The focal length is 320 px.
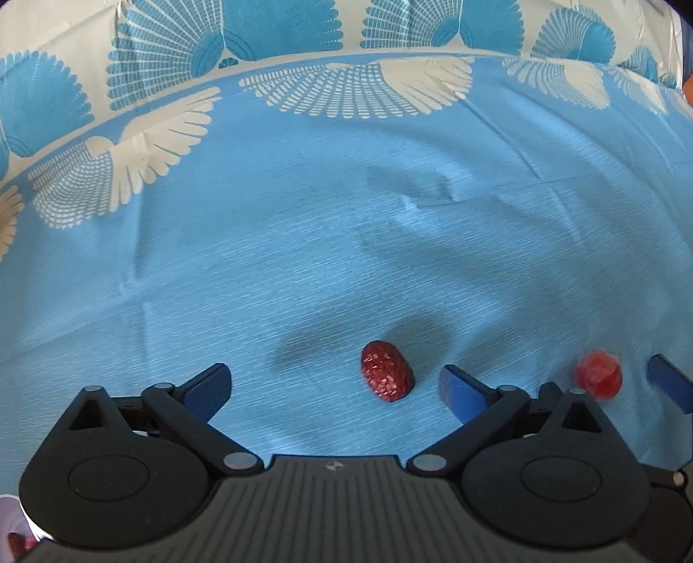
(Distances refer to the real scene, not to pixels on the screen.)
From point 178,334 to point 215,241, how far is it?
0.067 m

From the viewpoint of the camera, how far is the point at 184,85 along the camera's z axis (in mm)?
280

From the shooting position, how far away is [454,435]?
7.0cm

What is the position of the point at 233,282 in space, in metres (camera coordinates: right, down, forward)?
(-0.064, -0.004, 0.191)

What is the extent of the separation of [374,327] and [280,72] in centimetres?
30.2

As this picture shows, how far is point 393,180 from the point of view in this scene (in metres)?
0.219

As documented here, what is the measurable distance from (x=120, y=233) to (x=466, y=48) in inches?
18.69

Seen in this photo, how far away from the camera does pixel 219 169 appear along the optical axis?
0.239 m

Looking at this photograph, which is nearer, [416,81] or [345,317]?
[345,317]

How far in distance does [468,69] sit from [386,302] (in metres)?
0.326

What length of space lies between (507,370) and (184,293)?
0.199 m

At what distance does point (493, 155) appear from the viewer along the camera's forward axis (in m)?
0.228

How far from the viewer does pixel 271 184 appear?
22.5cm

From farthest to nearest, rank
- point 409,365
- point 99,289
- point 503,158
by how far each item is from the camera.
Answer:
point 503,158, point 99,289, point 409,365

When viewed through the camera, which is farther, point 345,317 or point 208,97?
point 208,97

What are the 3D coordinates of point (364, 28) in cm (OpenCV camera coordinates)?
(3.2, -31.1, 29.0)

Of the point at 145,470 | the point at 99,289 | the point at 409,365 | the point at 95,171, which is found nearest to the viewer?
the point at 145,470

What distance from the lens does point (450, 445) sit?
6.6 centimetres

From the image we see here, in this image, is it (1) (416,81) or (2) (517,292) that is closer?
(2) (517,292)

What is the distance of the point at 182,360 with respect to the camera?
0.171 metres

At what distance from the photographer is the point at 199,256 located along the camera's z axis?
0.201 metres

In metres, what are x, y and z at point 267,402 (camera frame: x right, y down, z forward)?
(-0.037, 0.059, 0.158)

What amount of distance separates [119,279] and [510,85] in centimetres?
44.2
